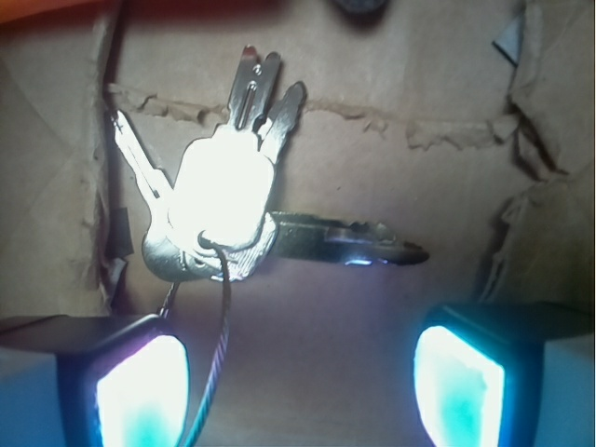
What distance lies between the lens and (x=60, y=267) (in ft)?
0.291

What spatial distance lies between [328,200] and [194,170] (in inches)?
1.36

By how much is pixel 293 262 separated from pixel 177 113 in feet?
0.163

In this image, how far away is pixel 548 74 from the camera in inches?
2.55

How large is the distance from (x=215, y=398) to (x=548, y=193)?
0.356 ft

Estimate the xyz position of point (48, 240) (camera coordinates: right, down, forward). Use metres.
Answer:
(-0.070, 0.004, 0.088)

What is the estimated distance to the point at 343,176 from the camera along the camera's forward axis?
0.078 m

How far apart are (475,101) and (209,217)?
71 mm

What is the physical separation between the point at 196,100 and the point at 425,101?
0.057 m

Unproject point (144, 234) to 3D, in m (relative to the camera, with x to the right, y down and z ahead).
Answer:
(-0.039, 0.002, 0.086)

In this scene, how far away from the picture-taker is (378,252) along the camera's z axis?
3.09 inches

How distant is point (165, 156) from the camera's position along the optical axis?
82mm

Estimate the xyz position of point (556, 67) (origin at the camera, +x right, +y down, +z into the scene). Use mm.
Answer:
(65, -38, 64)

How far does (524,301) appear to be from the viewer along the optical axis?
76 mm

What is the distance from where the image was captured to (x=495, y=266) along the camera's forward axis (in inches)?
2.99

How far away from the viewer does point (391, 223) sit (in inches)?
3.08

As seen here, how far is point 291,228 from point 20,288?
9.1 centimetres

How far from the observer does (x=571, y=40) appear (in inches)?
2.44
